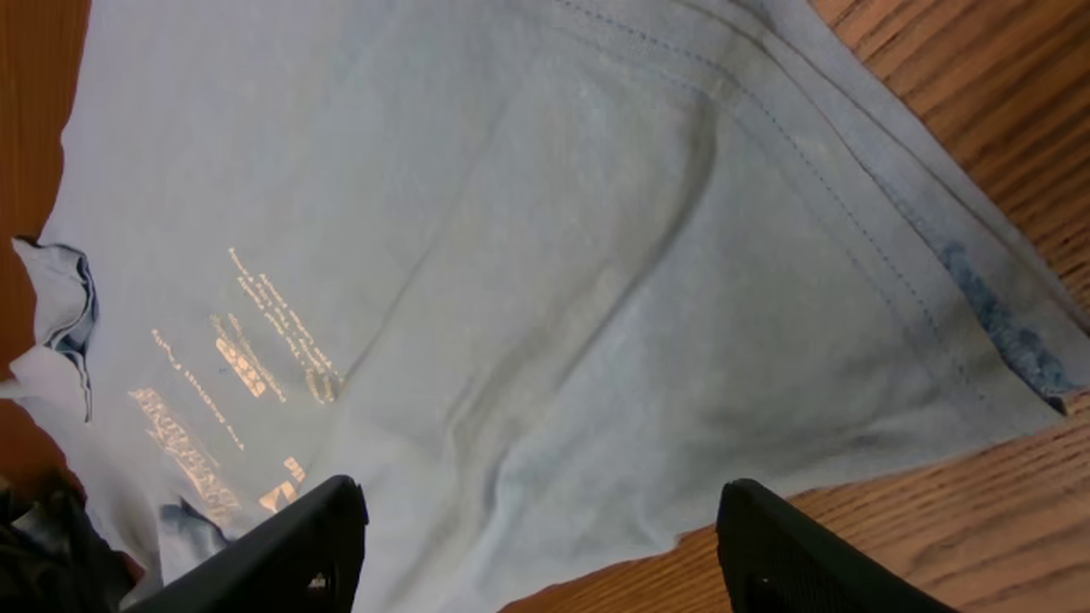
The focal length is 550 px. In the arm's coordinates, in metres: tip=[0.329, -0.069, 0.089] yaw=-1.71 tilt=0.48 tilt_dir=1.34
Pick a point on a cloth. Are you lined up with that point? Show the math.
Cloth: pixel (554, 263)
Going straight down, the gripper lands at: (685, 311)
Offset right in the image ≈ -0.047 m
Offset up in the image ≈ 0.009 m
Image right, in the arm's axes = (cos(yaw), sin(yaw)) = (cos(-1.71), sin(-1.71)) = (-0.139, -0.990)
Image up, in the arm's axes = (-sin(yaw), cos(yaw)) = (0.990, -0.139)
Move = offset right × image right + offset up × image up = -0.047 × (-0.139, -0.990) + 0.009 × (0.990, -0.139) = (0.015, 0.045) m
Goal = tip + move = (0.329, -0.069) + (0.015, 0.045) = (0.344, -0.024) m
Distance to move = √(0.015² + 0.045²) = 0.047 m
Lined up (within 0.02 m)? 0.047 ≥ 0.02, so no
